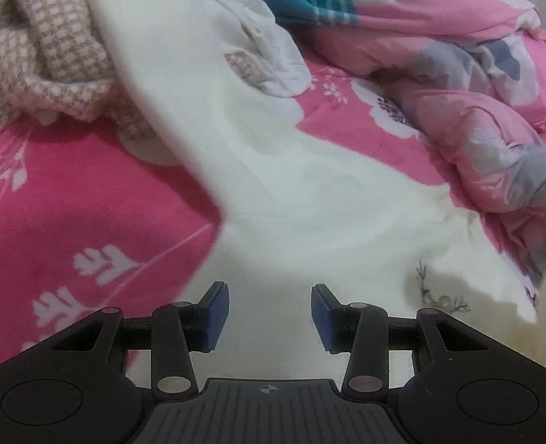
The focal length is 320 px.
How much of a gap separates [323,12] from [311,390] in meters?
0.57

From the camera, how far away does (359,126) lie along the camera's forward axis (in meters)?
0.49

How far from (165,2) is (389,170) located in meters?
0.33

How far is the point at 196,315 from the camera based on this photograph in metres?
0.11

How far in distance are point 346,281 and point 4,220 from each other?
0.959 ft

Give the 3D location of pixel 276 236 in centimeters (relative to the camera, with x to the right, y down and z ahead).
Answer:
(0.3, 1.2, 27.9)

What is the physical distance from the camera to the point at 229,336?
224 millimetres

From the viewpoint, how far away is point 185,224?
27.5cm

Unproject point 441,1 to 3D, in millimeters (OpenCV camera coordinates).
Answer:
(296, -386, 427)

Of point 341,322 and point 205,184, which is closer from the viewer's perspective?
point 341,322

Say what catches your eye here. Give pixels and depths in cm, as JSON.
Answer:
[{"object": "cream fleece garment", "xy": [291, 199], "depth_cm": 30.7}, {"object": "beige checked garment", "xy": [18, 60], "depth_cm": 18.9}, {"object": "pink floral bedsheet", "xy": [31, 225], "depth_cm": 20.8}, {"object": "white cloth", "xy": [269, 47], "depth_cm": 40.8}]

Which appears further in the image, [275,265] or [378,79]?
[378,79]

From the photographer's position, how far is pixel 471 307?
0.32 metres

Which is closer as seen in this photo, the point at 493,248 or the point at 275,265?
the point at 275,265

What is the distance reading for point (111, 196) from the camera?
0.847 feet

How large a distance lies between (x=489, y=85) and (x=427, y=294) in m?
0.55

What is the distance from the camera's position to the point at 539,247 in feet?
1.48

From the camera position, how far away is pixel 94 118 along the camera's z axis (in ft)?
0.89
